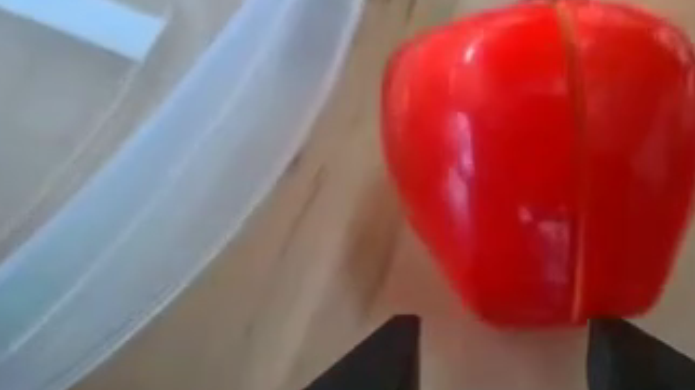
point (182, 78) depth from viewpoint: 0.147 m
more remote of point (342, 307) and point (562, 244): Point (342, 307)
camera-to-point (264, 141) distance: 0.144 m
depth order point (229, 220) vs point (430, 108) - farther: Point (229, 220)
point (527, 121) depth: 0.091 m
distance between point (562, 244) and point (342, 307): 0.050 m
